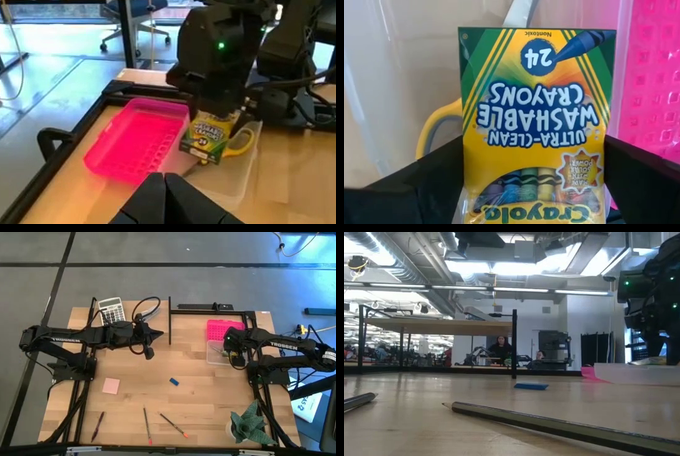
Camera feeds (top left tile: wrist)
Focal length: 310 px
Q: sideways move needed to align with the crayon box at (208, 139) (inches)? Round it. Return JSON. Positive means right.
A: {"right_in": 4}
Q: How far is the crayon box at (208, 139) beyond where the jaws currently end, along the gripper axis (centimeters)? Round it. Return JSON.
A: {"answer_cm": 38}
